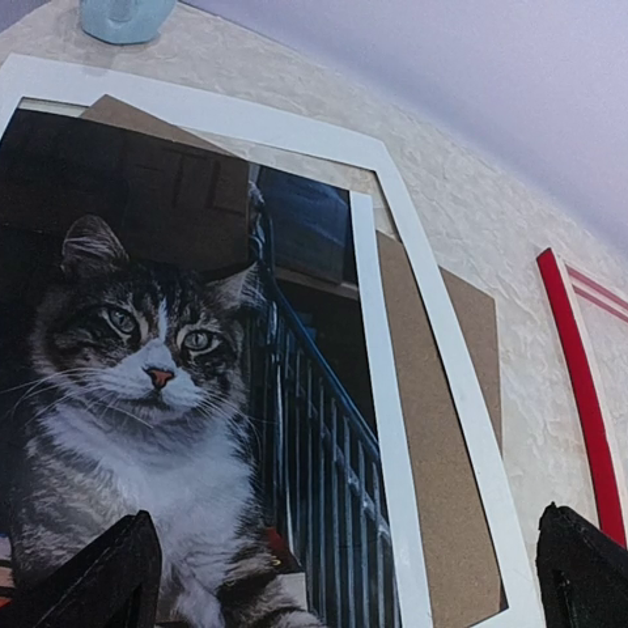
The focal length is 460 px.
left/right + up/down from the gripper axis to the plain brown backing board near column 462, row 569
5.9 cm right / 11.1 cm down.
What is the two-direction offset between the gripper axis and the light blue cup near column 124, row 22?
15.2 cm left / 16.0 cm up.
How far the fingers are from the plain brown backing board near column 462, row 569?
About 13.9 cm.
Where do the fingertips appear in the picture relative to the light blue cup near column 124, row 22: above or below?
Below.
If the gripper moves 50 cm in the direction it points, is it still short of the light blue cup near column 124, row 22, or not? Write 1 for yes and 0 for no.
0
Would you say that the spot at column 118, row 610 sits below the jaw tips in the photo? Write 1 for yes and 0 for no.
1.
